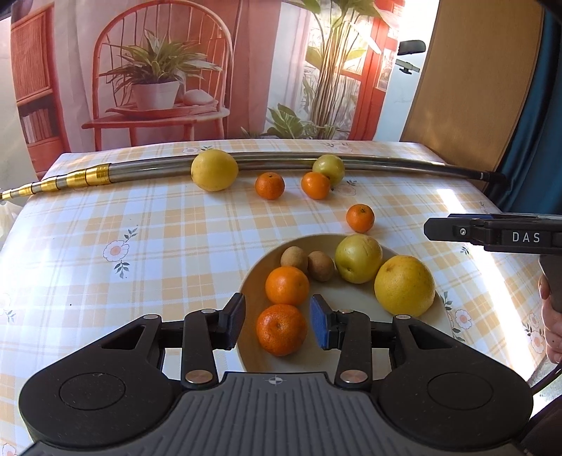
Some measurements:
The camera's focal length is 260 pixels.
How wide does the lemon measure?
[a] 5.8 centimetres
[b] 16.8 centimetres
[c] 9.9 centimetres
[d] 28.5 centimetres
a
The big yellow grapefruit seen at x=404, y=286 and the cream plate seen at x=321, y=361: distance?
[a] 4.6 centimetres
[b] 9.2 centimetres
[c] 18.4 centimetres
b
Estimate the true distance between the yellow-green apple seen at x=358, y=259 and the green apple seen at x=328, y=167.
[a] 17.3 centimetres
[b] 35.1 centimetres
a
